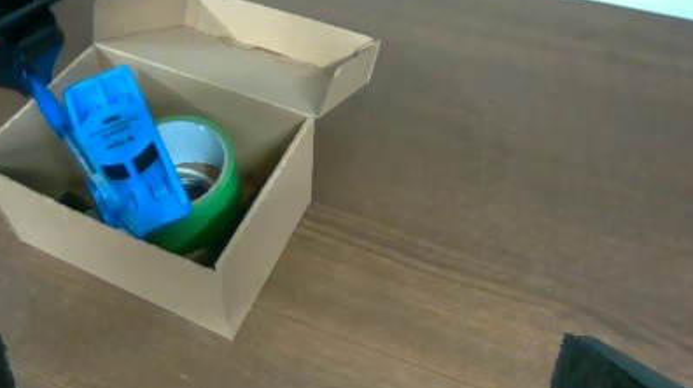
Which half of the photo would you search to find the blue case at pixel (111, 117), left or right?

left

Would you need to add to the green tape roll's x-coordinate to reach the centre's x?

yes

